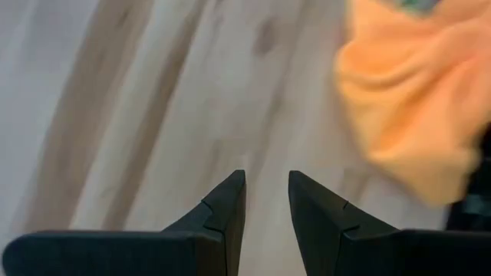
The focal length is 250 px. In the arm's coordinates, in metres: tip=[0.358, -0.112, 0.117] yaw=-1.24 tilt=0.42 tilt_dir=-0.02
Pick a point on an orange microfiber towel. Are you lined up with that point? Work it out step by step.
Orange microfiber towel: pixel (413, 64)
Where the gripper would land: (238, 166)
Error right in the image: about 0.126 m
Error up in the image: about 0.080 m
Image right, in the arm's axes = (cos(yaw), sin(yaw)) = (cos(-1.24), sin(-1.24)) = (0.325, -0.946)
Image up, in the arm's axes = (-sin(yaw), cos(yaw)) = (0.946, 0.325)
Move = error right * image right + error up * image up = 0.126 * (0.325, -0.946) + 0.080 * (0.946, 0.325) = (0.117, -0.093) m
Target = tip + move = (0.358, -0.112) + (0.117, -0.093) = (0.475, -0.205) m
Distance to move = sqrt(0.117^2 + (-0.093)^2) = 0.149 m
Lined up (within 0.02 m)? 0.149 >= 0.02, so no
